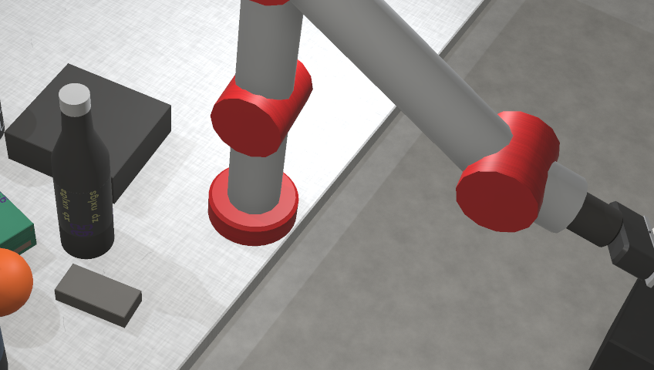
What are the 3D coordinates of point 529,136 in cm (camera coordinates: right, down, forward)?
(19.1, -4.5, 102.1)

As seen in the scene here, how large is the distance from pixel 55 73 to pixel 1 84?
0.226ft

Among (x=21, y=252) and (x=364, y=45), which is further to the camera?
(x=21, y=252)

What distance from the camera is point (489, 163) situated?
0.999 meters

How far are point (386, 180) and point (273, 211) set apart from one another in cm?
135.6

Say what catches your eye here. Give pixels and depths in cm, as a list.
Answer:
- bottle [82,179]: 111.3 cm
- block [98,295]: 116.2 cm

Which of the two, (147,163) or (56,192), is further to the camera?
(147,163)

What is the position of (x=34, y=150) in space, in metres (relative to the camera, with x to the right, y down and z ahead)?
(-0.341, -0.040, 1.263)

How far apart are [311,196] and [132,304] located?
26.9cm

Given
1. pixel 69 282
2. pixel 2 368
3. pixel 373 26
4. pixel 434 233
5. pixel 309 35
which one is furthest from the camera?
pixel 434 233

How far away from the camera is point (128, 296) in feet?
3.823

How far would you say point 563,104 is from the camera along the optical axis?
2826 millimetres

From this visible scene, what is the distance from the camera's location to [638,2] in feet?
10.306

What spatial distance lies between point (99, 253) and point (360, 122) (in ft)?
1.265

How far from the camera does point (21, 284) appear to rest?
1.124 meters

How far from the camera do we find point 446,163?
104.06 inches

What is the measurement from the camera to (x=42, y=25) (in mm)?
1456

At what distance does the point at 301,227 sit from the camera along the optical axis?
51.15 inches
